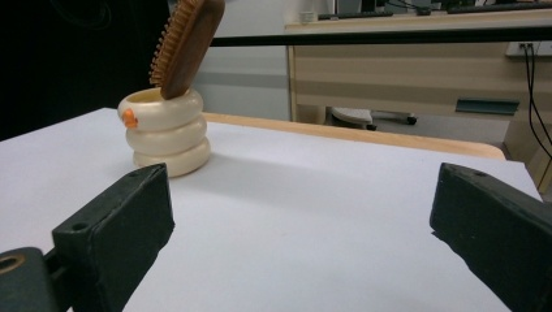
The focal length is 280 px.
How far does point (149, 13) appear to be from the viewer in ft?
4.633

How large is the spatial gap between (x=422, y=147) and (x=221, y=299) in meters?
0.361

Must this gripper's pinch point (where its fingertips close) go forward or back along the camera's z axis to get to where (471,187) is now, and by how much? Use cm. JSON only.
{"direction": "back", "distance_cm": 3.4}

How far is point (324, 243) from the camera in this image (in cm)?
24.3

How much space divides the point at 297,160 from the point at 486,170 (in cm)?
22.1

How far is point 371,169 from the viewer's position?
0.345 metres

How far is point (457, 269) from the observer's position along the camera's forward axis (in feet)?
0.682

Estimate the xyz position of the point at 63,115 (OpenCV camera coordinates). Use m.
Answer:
(-1.021, -0.195, 1.350)

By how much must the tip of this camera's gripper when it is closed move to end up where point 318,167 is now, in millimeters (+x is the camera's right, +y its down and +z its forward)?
(46, 8, 250)

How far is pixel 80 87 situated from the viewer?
138.6 cm

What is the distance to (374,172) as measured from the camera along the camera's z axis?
341mm

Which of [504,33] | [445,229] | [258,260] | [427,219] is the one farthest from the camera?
[504,33]

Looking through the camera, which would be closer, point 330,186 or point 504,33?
point 330,186

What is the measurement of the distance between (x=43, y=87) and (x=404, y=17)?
5.374ft

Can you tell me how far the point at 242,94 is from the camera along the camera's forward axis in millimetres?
1664

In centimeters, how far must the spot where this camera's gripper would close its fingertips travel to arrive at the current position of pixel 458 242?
5.7

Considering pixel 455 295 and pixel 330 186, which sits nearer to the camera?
pixel 455 295

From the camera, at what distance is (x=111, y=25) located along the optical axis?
144.3 centimetres

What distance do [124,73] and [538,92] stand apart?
1.917m

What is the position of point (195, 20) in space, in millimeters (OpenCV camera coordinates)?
(-78, -134, 278)

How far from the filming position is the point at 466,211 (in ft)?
0.263

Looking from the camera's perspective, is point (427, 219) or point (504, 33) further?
point (504, 33)

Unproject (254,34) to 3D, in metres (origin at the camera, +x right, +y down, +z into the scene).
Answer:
(-0.108, -0.629, 1.464)

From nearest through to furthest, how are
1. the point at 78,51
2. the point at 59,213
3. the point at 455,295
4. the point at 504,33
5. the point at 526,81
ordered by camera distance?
the point at 455,295, the point at 59,213, the point at 504,33, the point at 526,81, the point at 78,51

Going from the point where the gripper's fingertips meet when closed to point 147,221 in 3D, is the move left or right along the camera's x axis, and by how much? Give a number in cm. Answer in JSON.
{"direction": "left", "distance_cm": 4.5}

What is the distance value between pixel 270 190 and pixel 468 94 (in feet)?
4.132

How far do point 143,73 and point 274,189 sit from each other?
1.477m
